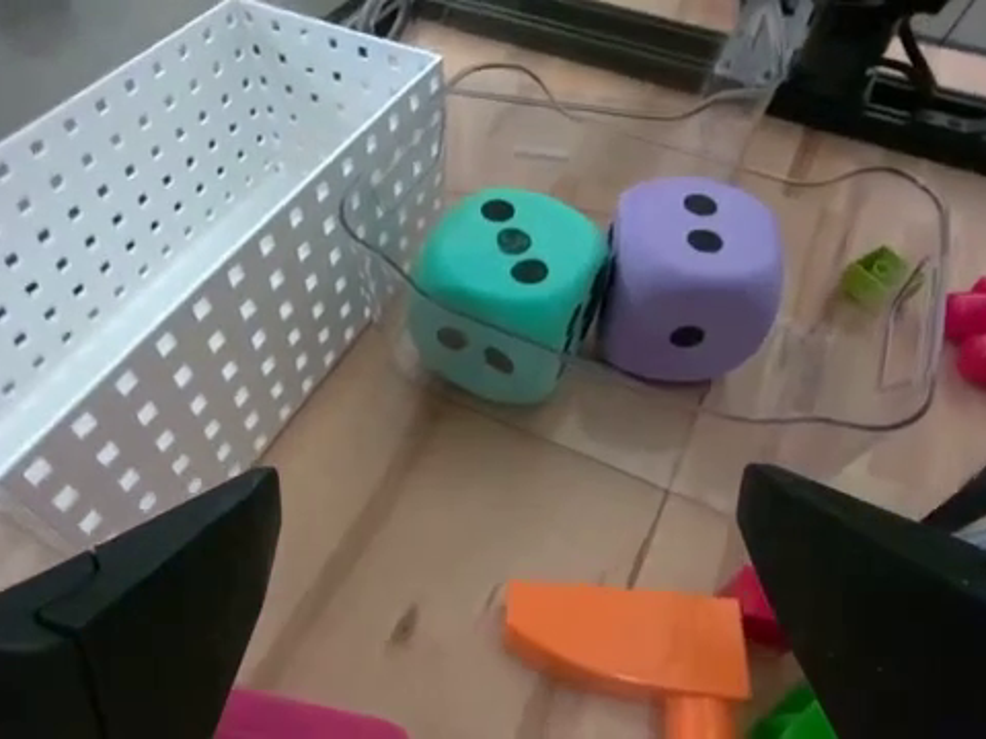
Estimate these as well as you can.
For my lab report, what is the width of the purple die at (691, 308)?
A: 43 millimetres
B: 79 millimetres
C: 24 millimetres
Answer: B
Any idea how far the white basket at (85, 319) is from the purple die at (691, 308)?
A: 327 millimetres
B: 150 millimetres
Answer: A
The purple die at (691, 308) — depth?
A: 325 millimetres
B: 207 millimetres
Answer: A
